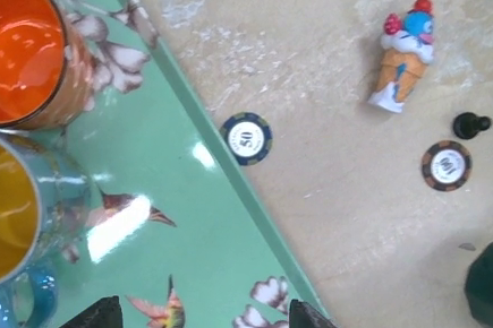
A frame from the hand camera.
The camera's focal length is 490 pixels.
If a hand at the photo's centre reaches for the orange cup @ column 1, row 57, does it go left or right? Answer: Left.
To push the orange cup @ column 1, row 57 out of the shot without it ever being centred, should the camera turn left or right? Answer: Right.
